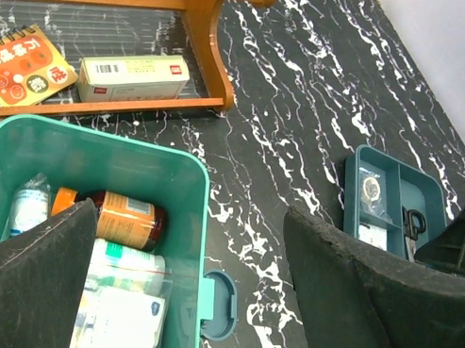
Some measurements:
I'm curious how wide the box at pixel (x=126, y=78) is. Answer in centimetres. Round it. Answer: 5cm.
How big is the box at pixel (x=126, y=78) along its longest side in centimetres? Round it. Answer: 12cm.
Depth of the scissors from the viewer in centimetres? Round it. Answer: 53cm.
Is the orange cap or the box at pixel (x=126, y=78) the nearer one? Answer: The orange cap.
